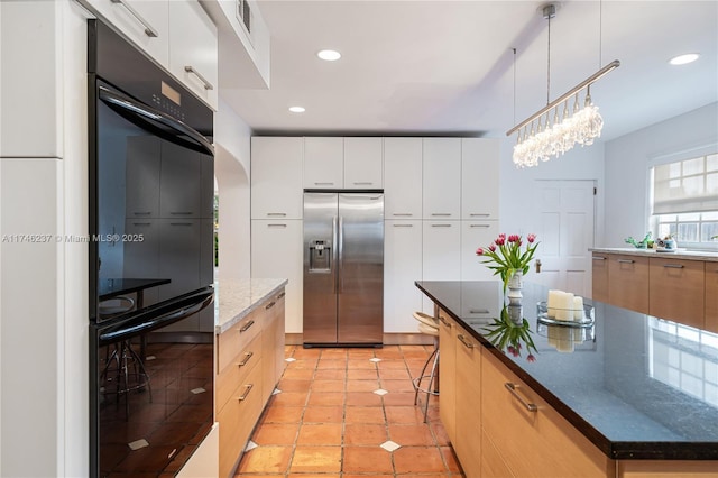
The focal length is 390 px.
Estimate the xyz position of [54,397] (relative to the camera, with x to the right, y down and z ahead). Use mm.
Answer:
(-610, 318, 772)

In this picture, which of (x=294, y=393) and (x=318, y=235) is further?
(x=318, y=235)

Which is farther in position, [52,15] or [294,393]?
[294,393]

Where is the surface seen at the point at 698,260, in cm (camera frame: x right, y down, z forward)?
(275, 18, 312)

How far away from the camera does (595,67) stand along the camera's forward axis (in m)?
2.84

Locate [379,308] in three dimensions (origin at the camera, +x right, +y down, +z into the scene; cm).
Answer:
(24, 79, 443)

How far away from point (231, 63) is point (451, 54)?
4.90 ft

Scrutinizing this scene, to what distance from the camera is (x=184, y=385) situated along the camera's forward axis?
127 cm

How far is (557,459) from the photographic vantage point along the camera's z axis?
96cm

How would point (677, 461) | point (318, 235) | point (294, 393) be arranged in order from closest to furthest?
point (677, 461), point (294, 393), point (318, 235)

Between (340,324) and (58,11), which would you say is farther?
(340,324)

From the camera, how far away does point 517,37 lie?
2.39m

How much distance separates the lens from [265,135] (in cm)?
482

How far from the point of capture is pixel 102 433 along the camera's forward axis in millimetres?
872

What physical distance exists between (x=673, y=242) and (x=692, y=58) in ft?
5.77

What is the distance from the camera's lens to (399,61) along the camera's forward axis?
274 centimetres

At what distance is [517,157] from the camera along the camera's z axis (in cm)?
289

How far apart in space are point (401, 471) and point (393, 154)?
10.9 feet

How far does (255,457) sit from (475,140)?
3.88 metres

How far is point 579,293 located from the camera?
17.7 ft

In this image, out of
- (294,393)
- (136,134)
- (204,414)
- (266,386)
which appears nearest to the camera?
(136,134)

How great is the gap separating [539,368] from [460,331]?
2.80 ft

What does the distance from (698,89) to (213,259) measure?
13.7 ft
